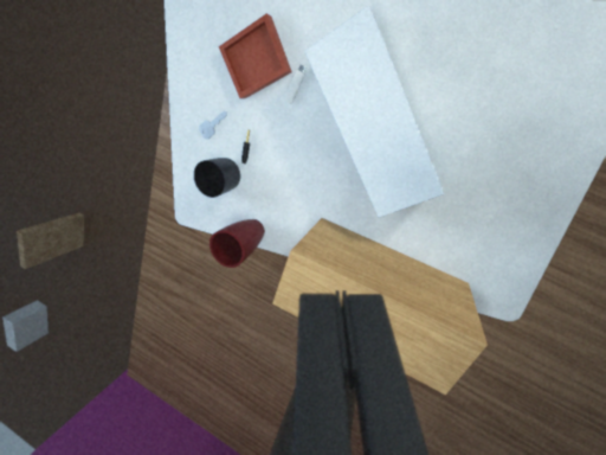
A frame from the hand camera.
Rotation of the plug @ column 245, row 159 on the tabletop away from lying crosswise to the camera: 76°
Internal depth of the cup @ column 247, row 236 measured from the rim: 7 cm
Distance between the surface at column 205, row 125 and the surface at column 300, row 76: 16 cm
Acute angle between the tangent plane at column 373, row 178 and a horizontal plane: 0°
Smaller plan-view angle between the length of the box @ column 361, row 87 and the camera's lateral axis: 62°
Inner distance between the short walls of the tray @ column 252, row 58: 6 cm
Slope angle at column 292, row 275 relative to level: 0°
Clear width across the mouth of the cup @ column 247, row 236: 5 cm
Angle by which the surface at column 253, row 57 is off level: 0°
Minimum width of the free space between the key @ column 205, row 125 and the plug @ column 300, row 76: 9 cm
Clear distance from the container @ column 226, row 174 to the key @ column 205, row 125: 3 cm
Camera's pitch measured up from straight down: 29°
